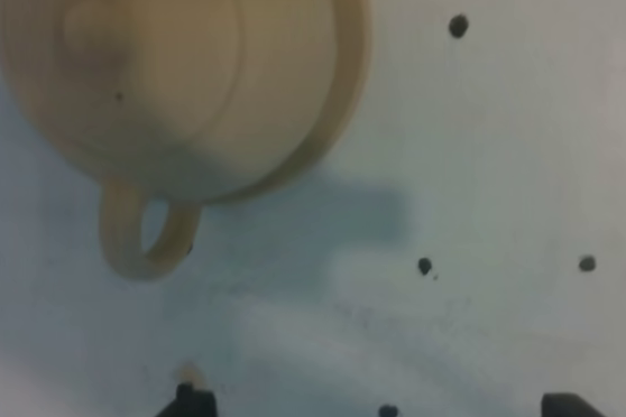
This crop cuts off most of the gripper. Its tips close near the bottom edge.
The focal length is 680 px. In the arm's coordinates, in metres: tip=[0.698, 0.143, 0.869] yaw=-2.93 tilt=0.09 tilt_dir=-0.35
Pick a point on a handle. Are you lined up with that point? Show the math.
Handle: pixel (131, 257)
Going straight down, the gripper lands at: (392, 212)
Gap right in the picture ~ -0.091 m
Gap up in the picture ~ -0.016 m
Picture right, in the arm's axes = (cos(yaw), sin(yaw)) = (cos(-2.93), sin(-2.93)) = (-0.978, -0.210)
Picture up, in the arm's axes = (-sin(yaw), cos(yaw)) = (0.210, -0.978)
Move = gap right * picture right + gap up * picture up = -0.091 * (-0.978, -0.210) + (-0.016) * (0.210, -0.978) = (0.086, 0.035) m
Target = tip + move = (0.698, 0.143) + (0.086, 0.035) = (0.784, 0.178) m
Distance to move = sqrt(0.086**2 + 0.035**2) = 0.093 m
Lined up (within 0.02 m)? 0.093 >= 0.02, so no
